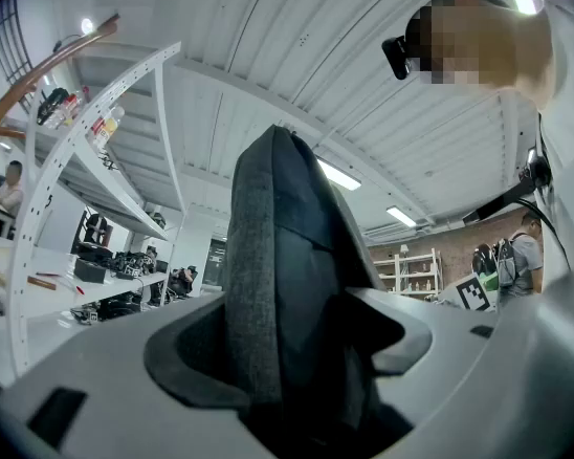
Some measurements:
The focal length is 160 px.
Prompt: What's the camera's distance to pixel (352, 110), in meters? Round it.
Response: 1.3 meters

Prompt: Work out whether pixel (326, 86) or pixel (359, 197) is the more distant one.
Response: pixel (359, 197)

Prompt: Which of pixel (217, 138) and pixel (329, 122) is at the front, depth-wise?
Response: pixel (329, 122)

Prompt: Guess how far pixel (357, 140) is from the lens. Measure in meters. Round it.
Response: 1.7 meters

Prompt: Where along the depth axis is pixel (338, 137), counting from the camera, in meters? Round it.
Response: 1.6 meters

